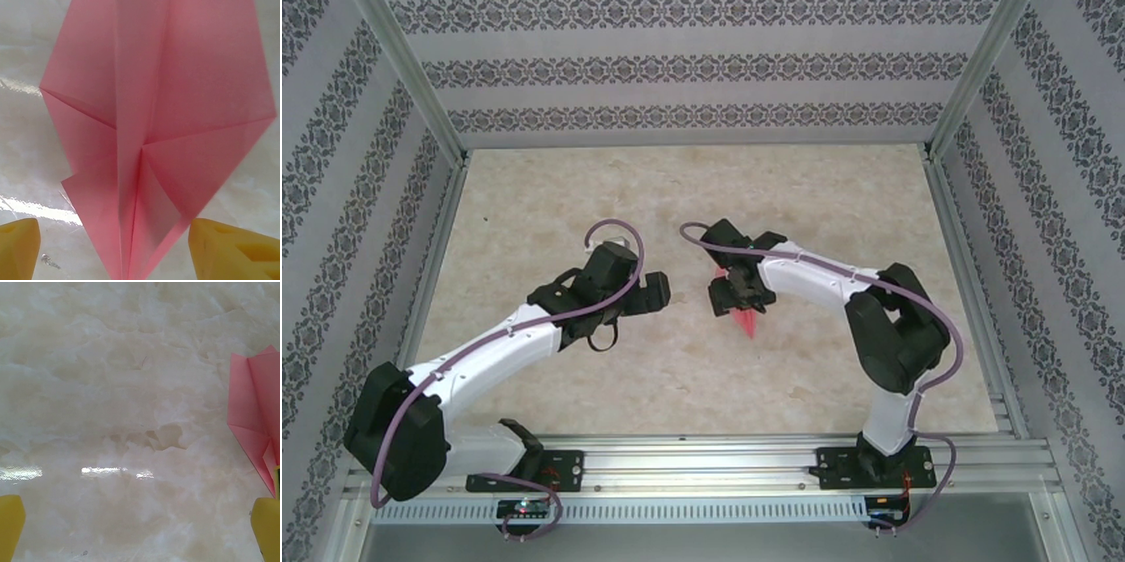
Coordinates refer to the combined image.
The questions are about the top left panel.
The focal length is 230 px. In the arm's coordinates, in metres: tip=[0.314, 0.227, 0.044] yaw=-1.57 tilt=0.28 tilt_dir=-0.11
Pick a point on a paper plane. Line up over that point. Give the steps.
Paper plane: at (160, 105)
Going straight down, the gripper lands at: (112, 194)
Offset right in the image ≈ 0.025 m
Offset up in the image ≈ 0.049 m
Image right, in the arm's axes = (cos(yaw), sin(yaw)) = (cos(-1.57), sin(-1.57)) = (0.001, -1.000)
Image up, in the arm's axes = (-sin(yaw), cos(yaw)) = (1.000, 0.001)
Move = offset right × image right + offset up × image up = 0.025 × (0.001, -1.000) + 0.049 × (1.000, 0.001) = (0.049, -0.025) m
New position = tip + move = (0.314, 0.227) + (0.049, -0.025) = (0.363, 0.202) m
Distance to move = √(0.049² + (-0.025)²) = 0.055 m
Lined up to begin with (within 0.02 m)? 0.055 ≥ 0.02, so no
